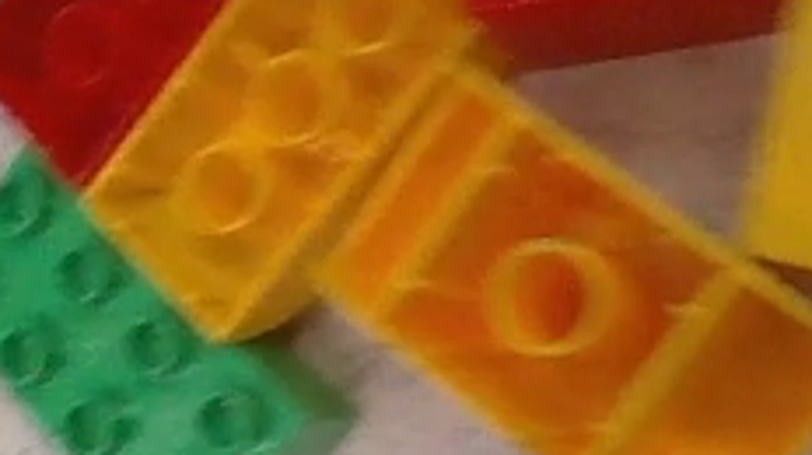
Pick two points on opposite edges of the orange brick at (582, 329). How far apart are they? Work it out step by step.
Physical size ≈ 3.1 cm
Endpoints: (504, 434), (672, 210)
Apparent size = √((672 - 504)² + (434 - 210)²) = 280 px
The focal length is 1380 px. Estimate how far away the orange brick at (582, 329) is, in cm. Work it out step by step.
Depth = focal length × physical size / apparent size = 1380 × 3.1 / 280 = 15.3 cm
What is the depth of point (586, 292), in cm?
15.6
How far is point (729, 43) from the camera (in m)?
0.187
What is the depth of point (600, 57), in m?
0.189
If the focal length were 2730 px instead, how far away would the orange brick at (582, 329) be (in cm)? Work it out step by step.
Depth = focal length × physical size / apparent size = 2730 × 3.1 / 280 = 30.2 cm
